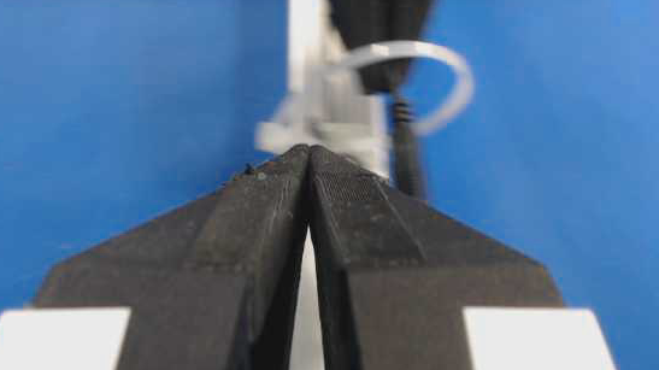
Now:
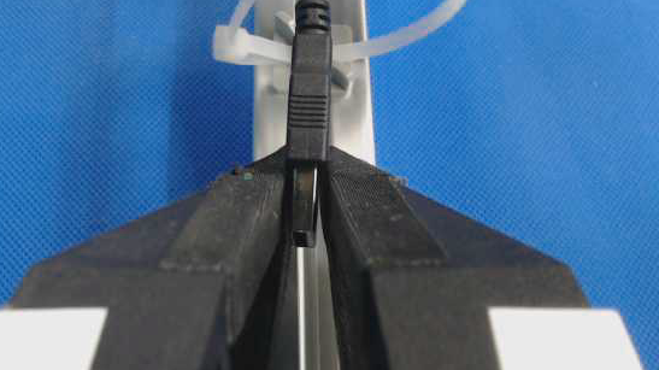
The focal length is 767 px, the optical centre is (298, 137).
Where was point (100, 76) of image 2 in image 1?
[161, 170]
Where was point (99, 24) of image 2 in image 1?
[161, 129]
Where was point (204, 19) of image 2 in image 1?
[246, 126]
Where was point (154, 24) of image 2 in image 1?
[205, 129]
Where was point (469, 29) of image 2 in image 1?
[465, 135]
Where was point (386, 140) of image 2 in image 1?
hidden
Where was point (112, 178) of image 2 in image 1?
hidden
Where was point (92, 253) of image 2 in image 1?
on the gripper
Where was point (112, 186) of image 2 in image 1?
hidden
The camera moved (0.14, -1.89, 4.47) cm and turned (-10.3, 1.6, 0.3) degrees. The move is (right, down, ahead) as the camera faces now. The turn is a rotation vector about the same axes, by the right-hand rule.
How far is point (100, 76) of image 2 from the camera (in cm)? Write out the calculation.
In image 1: (161, 170)
Lens distortion: small
With the camera's turn undone = (161, 170) rotated by (10.3, -1.6, -0.3) degrees = (137, 32)
Disparity in y = 32 − 76 = -44 px
Pixels from centre = 32 − 137 = -105 px
Depth = (focal length × move down − pixels from centre × move ahead) ÷ disparity = (767 × (-1.89) − (-105) × 4.47) ÷ (-44) = (-1449.63 − (-469.35)) ÷ (-44) = -980.28 ÷ (-44) = 22.3 cm
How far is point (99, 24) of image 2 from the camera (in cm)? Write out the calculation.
In image 1: (161, 129)
Lens distortion: small
With the camera's turn undone = (161, 129) rotated by (10.3, -1.6, -0.3) degrees = (136, -10)
Disparity in x = 136 − 99 = 37 px
Pixels from centre = 136 − 298 = -162 px
Depth = (focal length × move right − pixels from centre × move ahead) ÷ disparity = (767 × 0.14 − (-162) × 4.47) ÷ 37 = (107.38 − (-724.14)) ÷ 37 = 831.52 ÷ 37 = 22.5 cm
